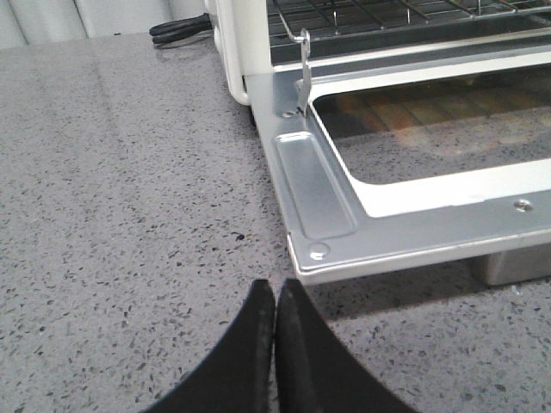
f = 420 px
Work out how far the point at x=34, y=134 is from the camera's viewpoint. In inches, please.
13.1 inches
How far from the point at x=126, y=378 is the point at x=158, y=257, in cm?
6.0 centimetres
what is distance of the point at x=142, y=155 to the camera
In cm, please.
28.7 centimetres
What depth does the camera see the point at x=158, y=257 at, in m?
0.203 metres
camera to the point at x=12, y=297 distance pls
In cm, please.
19.3 centimetres
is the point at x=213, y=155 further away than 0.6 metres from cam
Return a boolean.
False
